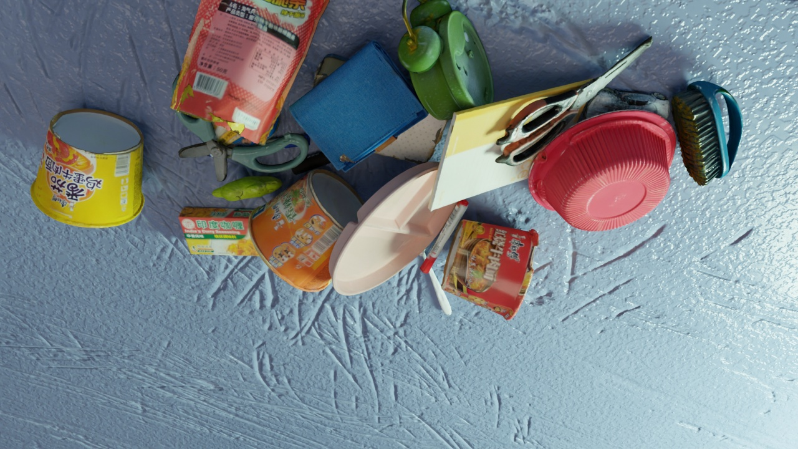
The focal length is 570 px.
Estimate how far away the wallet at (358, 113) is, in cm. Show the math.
Edge pixels: (314, 143), (401, 73)
True size parallel to the image plane: about 12.8 cm
Size in pixels = sqrt((401 - 314)^2 + (143 - 73)^2) = 112 px
Distance = focal length * true size / size in pixels = 570 * 12.8 / 112 = 65.1 cm
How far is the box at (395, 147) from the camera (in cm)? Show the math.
Edge pixels: (313, 77), (434, 151)
True size parallel to the image plane: about 17.6 cm
Size in pixels = sqrt((434 - 313)^2 + (151 - 77)^2) = 142 px
Distance = focal length * true size / size in pixels = 570 * 17.6 / 142 = 70.6 cm
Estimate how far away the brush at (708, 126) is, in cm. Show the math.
Edge pixels: (699, 81), (721, 177)
True size parallel to the image plane: about 12.2 cm
Size in pixels = sqrt((721 - 699)^2 + (177 - 81)^2) = 98 px
Distance = focal length * true size / size in pixels = 570 * 12.2 / 98 = 71.0 cm
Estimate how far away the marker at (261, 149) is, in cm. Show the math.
Edge pixels: (224, 146), (308, 147)
True size parallel to the image plane: about 11.5 cm
Size in pixels = sqrt((308 - 224)^2 + (147 - 146)^2) = 84 px
Distance = focal length * true size / size in pixels = 570 * 11.5 / 84 = 78.0 cm
